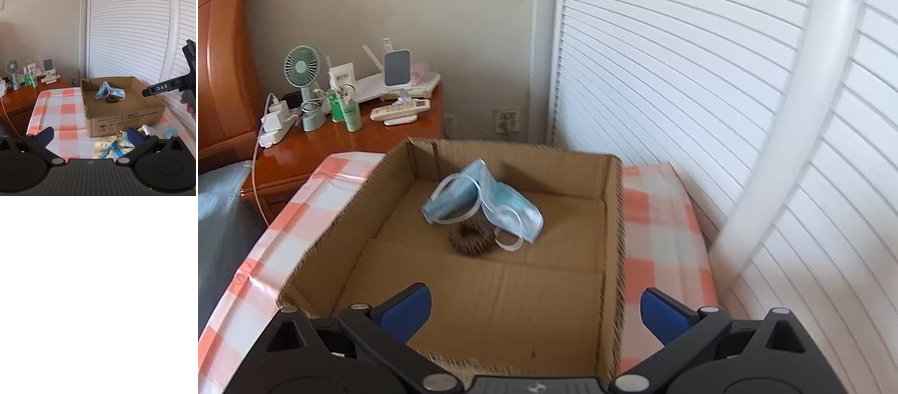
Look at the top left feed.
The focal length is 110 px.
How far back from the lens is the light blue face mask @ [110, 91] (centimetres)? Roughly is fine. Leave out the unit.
47
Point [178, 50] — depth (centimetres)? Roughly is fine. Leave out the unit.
37
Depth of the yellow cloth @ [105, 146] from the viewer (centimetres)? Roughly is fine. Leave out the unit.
28
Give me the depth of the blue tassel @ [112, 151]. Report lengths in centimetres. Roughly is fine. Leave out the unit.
26
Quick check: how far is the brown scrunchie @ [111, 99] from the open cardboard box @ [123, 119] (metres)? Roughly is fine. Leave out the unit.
0.14
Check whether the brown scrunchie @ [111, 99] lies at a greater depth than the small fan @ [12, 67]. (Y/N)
N.
